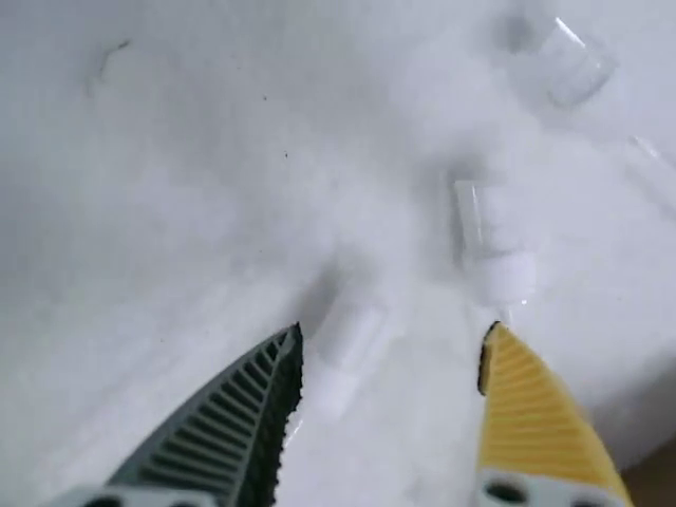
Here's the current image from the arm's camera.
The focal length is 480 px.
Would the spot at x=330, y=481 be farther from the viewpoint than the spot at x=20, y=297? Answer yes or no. yes
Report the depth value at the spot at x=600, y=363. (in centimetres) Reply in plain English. 18.5 centimetres, roughly.
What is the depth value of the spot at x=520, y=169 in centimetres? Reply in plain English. 15.8 centimetres or so.
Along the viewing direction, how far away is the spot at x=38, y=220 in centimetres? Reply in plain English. Roughly 14.1 centimetres.
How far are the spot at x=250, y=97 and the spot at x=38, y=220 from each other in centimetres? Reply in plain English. Around 7.2 centimetres, point to point.
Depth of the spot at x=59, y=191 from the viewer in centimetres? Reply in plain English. Estimated at 14.0 centimetres.
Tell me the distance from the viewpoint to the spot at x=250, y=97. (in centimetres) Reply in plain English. Its depth is about 14.1 centimetres.
